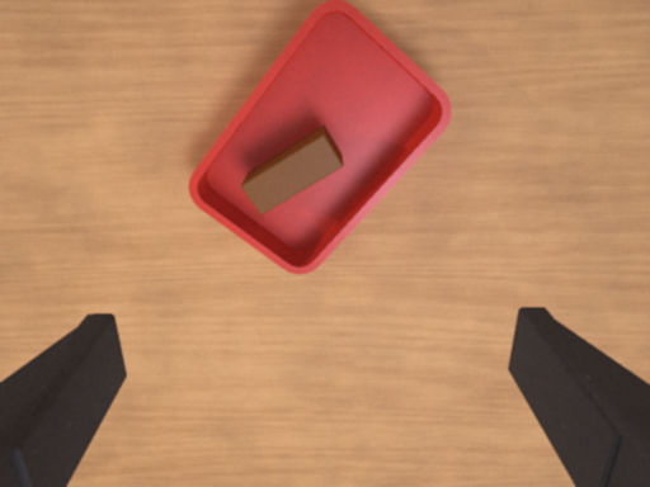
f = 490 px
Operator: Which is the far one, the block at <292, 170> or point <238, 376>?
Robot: point <238, 376>
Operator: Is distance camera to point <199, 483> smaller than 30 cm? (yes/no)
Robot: No.
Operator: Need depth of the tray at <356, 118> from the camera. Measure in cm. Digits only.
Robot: 34.8
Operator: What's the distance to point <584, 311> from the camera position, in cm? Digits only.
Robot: 41.4
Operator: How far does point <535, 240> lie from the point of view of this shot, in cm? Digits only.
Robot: 38.8
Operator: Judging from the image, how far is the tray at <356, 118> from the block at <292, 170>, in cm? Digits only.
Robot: 6.4
